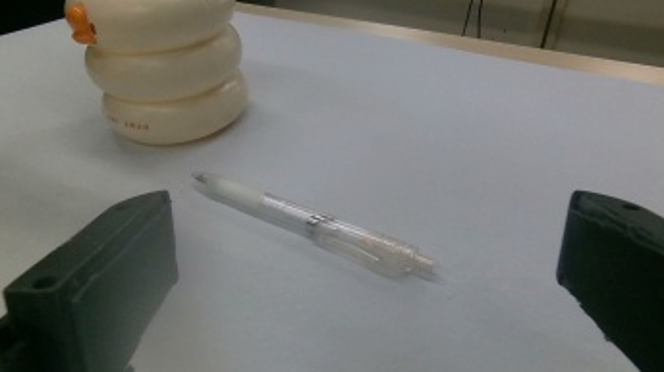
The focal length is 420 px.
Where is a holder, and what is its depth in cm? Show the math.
Pixel: (165, 54)
Edges: (85, 65), (240, 44)
Span in the image = √((240 - 85)² + (65 - 44)²) = 156 px
Physical span ≈ 9.5 cm
Depth = focal length × physical span / span in the image = 420 × 9.5 / 156 = 25.6 cm
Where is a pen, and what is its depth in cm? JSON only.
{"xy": [315, 226], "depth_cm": 20.9}
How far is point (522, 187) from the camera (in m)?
0.24
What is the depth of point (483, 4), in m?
1.37
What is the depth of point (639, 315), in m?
0.07
